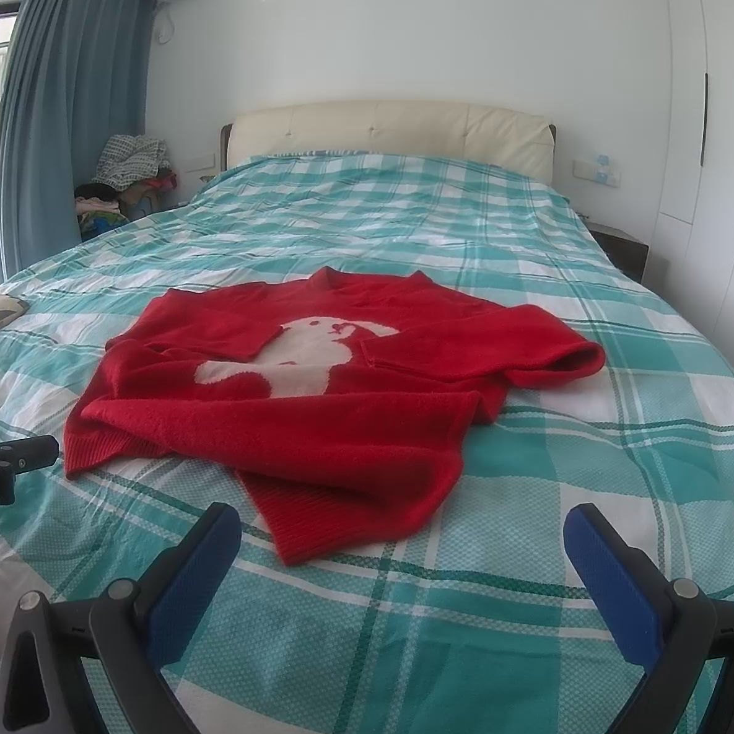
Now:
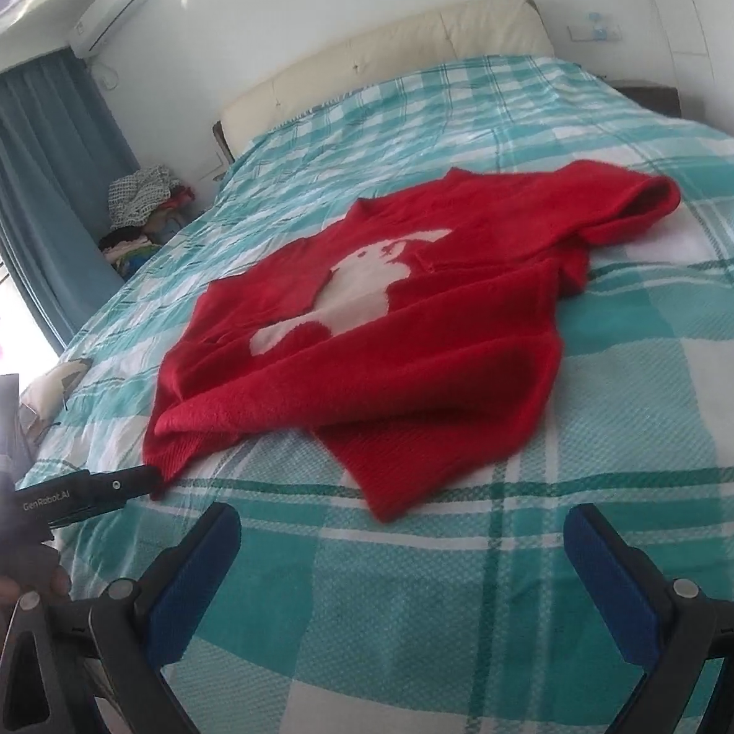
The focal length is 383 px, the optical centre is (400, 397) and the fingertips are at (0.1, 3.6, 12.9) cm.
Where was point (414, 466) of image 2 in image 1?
[320, 528]
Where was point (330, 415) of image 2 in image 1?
[258, 466]
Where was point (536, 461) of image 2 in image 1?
[419, 549]
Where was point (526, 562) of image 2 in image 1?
[397, 623]
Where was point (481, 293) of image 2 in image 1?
[410, 404]
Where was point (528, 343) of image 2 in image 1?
[434, 457]
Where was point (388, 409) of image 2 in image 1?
[309, 476]
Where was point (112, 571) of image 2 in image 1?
[11, 532]
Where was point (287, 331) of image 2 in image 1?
[233, 373]
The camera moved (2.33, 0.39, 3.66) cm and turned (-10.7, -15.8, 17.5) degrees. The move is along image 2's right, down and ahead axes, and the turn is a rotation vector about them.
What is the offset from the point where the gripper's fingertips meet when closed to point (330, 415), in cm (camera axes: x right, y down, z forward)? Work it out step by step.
In image 1: (258, 466)
Lens distortion: too large to triangulate
Depth by eye: about 19.8 cm
Right of the camera = (x - centre x) * depth / focal length = (330 - 400) * 19.8 / 383 = -3.6 cm
Down from the camera = (y - centre y) * depth / focal length = (415 - 397) * 19.8 / 383 = 0.9 cm
From the fingertips = (right, down, depth) - fingertips = (-3.6, 0.9, 19.8) - (0.1, 3.6, 12.9) = (-3.7, -2.7, 6.9) cm
Between the fingers? no
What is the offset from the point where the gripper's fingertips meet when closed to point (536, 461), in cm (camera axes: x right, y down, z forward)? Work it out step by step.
In image 1: (419, 549)
Lens distortion: too large to triangulate
Depth by eye: about 15.2 cm
Right of the camera: about 5.7 cm
Down from the camera: about 2.7 cm
From the fingertips = (right, down, depth) - fingertips = (5.7, 2.7, 15.2) - (0.1, 3.6, 12.9) = (5.6, -0.9, 2.3) cm
Between the fingers? no
